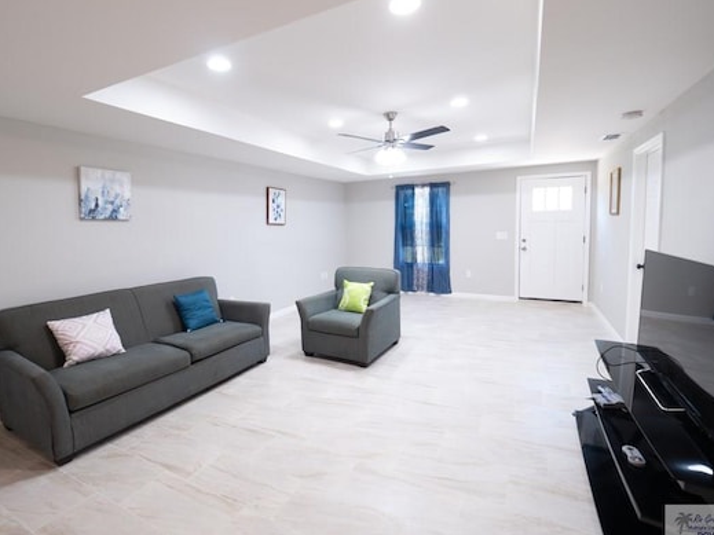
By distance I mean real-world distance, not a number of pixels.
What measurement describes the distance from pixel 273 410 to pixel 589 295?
561 centimetres

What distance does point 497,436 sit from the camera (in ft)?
8.41

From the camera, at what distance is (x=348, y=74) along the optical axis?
3.03 meters

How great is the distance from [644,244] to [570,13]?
3.02 meters

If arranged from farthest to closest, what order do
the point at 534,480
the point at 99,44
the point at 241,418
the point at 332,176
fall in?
the point at 332,176, the point at 241,418, the point at 534,480, the point at 99,44

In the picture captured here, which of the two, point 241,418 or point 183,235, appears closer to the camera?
point 241,418

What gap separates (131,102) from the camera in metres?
2.65

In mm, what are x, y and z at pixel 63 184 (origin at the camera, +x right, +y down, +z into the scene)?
(-2471, -696, 2923)

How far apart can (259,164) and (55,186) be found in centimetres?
256

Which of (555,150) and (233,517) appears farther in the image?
(555,150)

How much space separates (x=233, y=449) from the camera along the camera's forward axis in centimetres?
235

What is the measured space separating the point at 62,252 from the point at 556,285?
22.5ft

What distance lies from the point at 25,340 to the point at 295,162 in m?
3.59

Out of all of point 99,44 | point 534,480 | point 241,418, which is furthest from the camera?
point 241,418

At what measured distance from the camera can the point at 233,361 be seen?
333 cm

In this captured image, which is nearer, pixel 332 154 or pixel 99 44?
pixel 99 44

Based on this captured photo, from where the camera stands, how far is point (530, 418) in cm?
279

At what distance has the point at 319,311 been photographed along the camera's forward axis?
4.11 metres

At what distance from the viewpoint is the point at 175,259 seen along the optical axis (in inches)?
156

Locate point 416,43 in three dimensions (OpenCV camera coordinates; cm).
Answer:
(39, -154, 255)

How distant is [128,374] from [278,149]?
2.98 meters

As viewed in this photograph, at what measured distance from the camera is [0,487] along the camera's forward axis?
6.34ft

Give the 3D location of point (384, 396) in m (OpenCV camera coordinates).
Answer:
(0.21, 1.06, 3.10)
